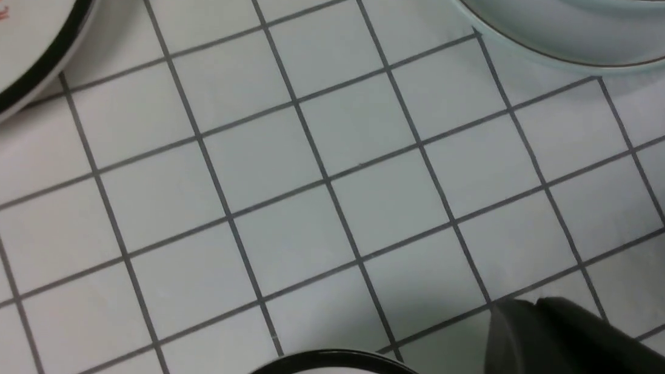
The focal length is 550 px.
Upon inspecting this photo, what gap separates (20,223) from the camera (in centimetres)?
23.5

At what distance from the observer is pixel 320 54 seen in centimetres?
26.3

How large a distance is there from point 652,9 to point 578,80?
5.1 centimetres

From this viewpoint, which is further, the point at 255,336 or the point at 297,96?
the point at 297,96

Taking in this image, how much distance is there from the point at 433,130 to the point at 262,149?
0.081 meters

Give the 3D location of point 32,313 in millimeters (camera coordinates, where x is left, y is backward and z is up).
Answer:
(127, -229, -54)

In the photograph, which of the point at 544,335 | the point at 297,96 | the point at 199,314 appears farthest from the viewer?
the point at 297,96

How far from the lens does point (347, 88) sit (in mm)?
261

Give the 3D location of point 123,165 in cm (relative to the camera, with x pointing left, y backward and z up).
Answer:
(9.3, -24.4, 0.9)

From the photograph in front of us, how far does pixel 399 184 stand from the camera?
0.255 meters

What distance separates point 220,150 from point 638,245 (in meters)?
0.201

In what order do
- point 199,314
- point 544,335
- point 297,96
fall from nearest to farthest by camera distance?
1. point 544,335
2. point 199,314
3. point 297,96

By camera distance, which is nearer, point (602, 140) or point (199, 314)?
point (199, 314)

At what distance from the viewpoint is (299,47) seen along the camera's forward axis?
26.3cm

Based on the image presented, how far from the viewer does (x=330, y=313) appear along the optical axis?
24.2cm

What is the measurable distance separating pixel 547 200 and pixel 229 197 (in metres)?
0.149

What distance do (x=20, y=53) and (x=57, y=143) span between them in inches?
1.64

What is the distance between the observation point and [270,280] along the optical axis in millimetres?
242

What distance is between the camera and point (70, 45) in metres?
0.228

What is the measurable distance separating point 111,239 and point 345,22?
0.148m

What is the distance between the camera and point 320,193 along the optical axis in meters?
0.251

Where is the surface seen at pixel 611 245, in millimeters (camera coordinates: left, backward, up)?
(-131, -261, -27)

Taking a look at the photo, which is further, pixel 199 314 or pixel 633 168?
pixel 633 168
